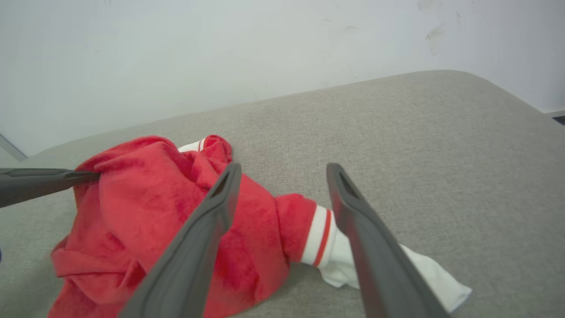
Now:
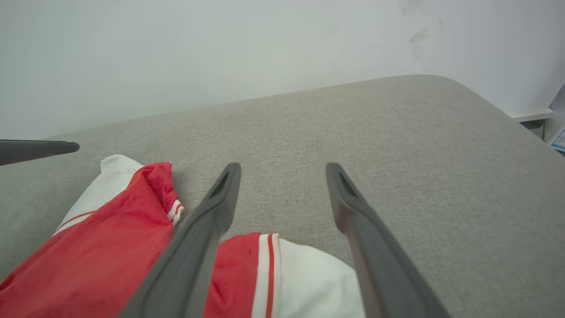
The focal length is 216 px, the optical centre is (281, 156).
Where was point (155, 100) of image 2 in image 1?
[176, 104]
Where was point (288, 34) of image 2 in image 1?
[304, 35]
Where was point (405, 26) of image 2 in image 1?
[422, 23]
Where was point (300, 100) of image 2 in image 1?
[317, 97]
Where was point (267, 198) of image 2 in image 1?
[290, 188]
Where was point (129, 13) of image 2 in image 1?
[153, 20]
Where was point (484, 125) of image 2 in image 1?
[508, 116]
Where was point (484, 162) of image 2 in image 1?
[510, 151]
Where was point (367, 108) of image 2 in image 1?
[385, 103]
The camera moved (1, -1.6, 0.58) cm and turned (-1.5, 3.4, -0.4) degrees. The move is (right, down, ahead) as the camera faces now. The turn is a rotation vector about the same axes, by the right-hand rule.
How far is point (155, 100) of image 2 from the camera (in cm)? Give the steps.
In image 1: (176, 104)
Lens distortion: small
Corrected for the turn = (176, 104) rotated by (1.5, -3.4, 0.4) degrees = (159, 95)
Disparity in y = 95 - 100 = -5 px, too small to triangulate
Depth by eye: about 60.8 cm
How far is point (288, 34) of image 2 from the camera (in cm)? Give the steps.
In image 1: (304, 35)
Lens distortion: small
Corrected for the turn = (304, 35) rotated by (1.5, -3.4, 0.4) degrees = (292, 28)
Disparity in y = 28 - 34 = -6 px, too small to triangulate
Depth by eye: about 51.0 cm
